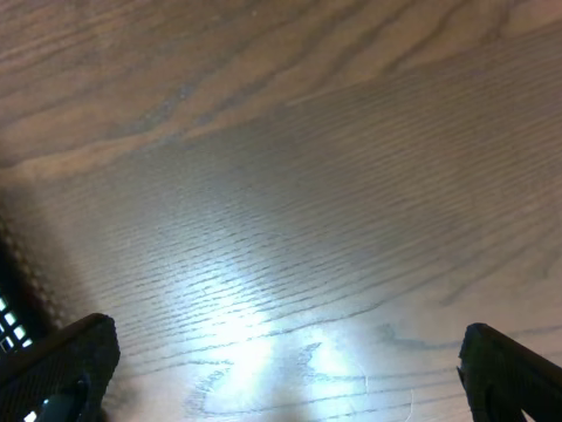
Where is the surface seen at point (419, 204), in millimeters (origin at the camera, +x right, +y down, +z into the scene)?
(99, -5, 269)

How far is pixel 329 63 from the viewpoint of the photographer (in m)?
0.244

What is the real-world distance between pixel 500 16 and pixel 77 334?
28.1 cm

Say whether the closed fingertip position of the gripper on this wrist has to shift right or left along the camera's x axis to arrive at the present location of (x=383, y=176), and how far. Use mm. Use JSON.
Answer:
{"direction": "right", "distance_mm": 70}

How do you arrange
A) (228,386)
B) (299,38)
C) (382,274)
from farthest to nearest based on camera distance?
(228,386)
(382,274)
(299,38)

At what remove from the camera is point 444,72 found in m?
0.245

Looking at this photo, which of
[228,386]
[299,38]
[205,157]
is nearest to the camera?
[299,38]

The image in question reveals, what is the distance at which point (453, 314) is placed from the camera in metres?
0.292

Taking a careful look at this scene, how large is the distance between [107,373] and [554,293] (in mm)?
318

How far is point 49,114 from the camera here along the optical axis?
256 mm

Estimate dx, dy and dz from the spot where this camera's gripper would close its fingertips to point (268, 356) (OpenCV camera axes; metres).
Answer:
(-0.011, 0.082, 0.210)

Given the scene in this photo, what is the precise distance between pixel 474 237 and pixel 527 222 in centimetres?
3.9

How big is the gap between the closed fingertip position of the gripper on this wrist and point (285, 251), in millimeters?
185

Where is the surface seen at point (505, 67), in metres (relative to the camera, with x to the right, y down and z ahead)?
(0.146, -0.093, 0.243)

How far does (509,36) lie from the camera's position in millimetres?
238

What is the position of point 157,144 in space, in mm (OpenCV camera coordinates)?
(-84, -45, 260)

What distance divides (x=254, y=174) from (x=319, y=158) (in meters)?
0.046

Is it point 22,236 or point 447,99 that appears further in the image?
point 22,236

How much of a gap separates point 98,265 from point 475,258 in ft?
0.923

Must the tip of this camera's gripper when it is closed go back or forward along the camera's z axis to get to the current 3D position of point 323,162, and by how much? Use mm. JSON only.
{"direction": "forward", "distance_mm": 167}

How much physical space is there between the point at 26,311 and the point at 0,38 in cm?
19.1

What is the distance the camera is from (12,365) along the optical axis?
0.069m

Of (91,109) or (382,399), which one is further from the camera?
(382,399)

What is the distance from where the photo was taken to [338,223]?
10.78 inches

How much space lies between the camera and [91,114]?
255 mm

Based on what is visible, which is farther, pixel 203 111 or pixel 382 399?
pixel 382 399

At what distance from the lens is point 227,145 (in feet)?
0.853
